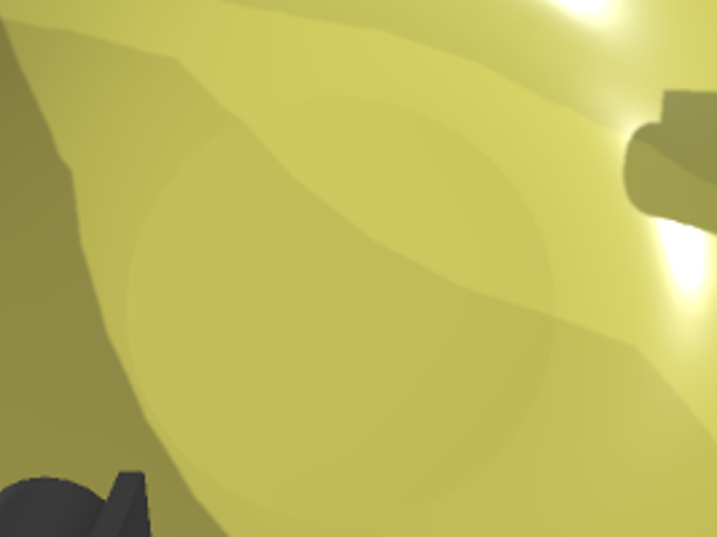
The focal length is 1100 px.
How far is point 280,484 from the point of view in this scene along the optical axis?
7.31 inches

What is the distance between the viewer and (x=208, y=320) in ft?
0.603

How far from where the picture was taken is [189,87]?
0.179 m

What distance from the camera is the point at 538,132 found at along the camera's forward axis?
0.176 meters

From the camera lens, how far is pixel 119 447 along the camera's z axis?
186mm

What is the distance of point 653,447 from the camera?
0.577ft

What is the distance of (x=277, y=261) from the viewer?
0.182 metres

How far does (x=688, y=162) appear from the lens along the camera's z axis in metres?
0.168
